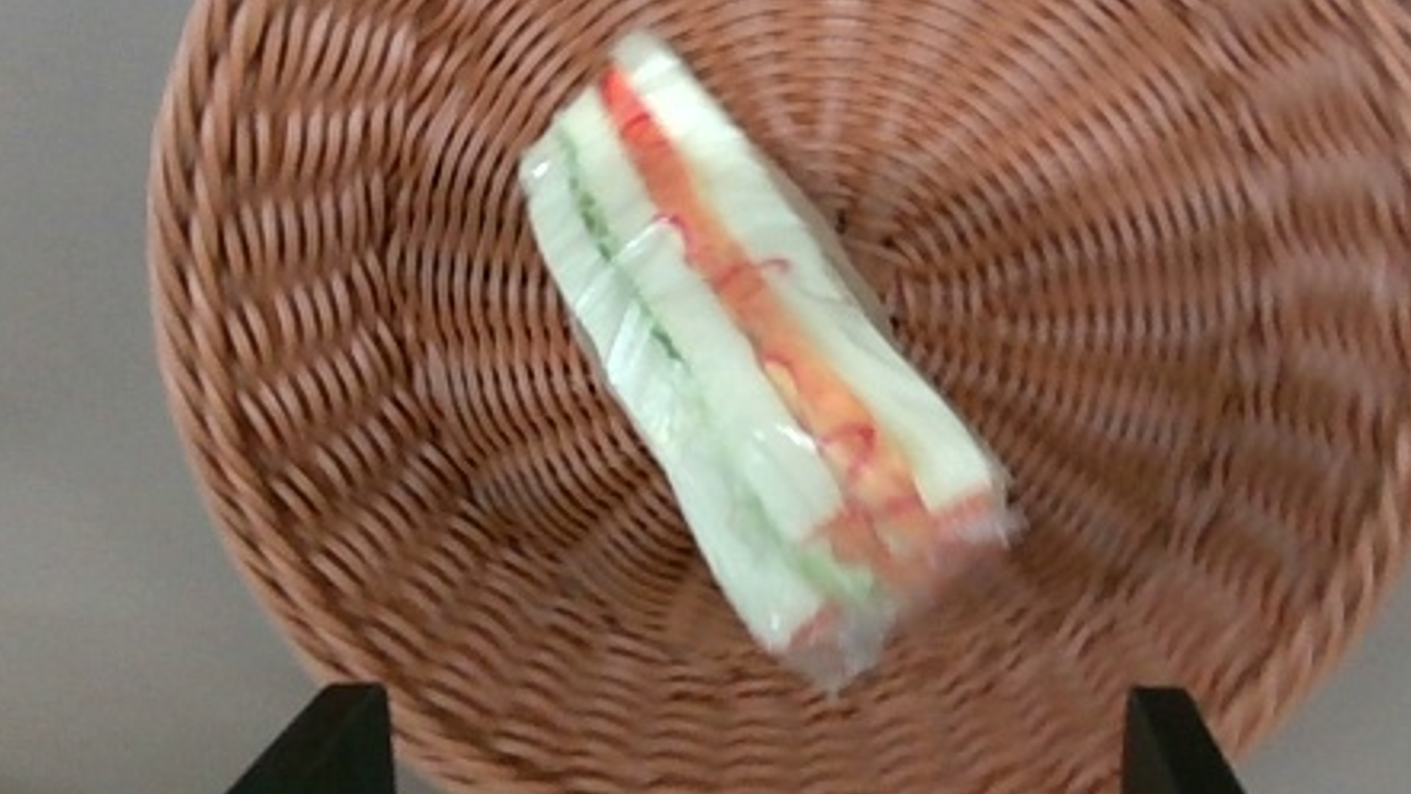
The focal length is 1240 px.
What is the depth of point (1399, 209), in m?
0.269
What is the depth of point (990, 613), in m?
0.329
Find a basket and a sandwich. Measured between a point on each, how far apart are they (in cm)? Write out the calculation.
Basket: pixel (1236, 8), depth ≈ 28.2 cm
Sandwich: pixel (756, 372), depth ≈ 22.0 cm
Gap across the image ≈ 13.1 cm
Depth gap = 28.2 - 22.0 = 6.2 cm
Straight-line distance = √(gap across the image² + depth gap²) = √(13.1² + 6.2²) = 14.5 cm
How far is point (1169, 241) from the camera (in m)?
0.307
